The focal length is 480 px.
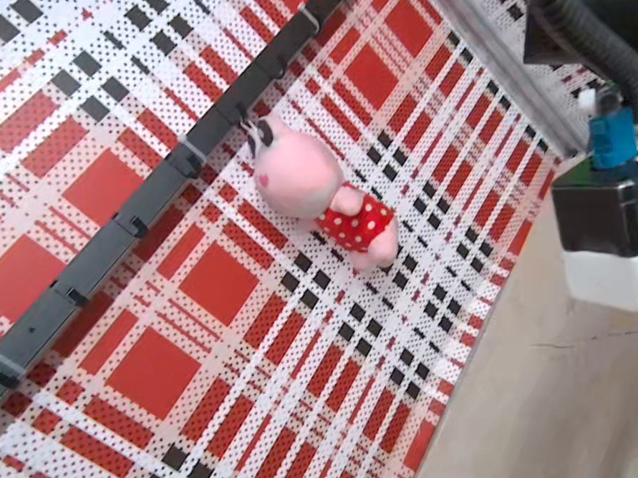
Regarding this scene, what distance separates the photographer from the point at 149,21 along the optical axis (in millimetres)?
587

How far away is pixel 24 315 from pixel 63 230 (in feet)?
0.305

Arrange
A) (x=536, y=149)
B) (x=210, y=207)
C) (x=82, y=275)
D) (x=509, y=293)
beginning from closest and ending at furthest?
(x=82, y=275) < (x=210, y=207) < (x=509, y=293) < (x=536, y=149)

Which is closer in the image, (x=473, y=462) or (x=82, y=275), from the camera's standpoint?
(x=82, y=275)

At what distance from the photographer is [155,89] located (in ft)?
1.896

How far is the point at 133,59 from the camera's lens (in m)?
0.572

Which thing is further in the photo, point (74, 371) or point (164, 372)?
point (164, 372)

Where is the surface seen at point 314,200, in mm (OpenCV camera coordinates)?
(-1, -37, 531)

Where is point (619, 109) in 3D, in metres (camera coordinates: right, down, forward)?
(0.100, -0.040, 0.153)

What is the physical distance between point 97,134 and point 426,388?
513 millimetres

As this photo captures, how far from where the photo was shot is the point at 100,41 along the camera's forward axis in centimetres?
56.0

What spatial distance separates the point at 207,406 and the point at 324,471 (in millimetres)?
171

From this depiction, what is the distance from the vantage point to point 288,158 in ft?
1.709

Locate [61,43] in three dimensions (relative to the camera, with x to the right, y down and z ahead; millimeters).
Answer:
(-262, -187, 542)

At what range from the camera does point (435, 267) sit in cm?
72.0

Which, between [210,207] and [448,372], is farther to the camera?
[448,372]

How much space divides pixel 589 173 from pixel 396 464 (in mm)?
577

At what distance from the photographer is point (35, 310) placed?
46.0 cm

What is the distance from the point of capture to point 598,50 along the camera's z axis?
0.128 meters

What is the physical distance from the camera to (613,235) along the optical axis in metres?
0.150

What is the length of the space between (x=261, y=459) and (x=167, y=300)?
20.4 cm

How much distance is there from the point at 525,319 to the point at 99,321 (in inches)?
20.20

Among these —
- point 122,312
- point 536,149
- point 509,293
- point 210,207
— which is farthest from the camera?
point 536,149
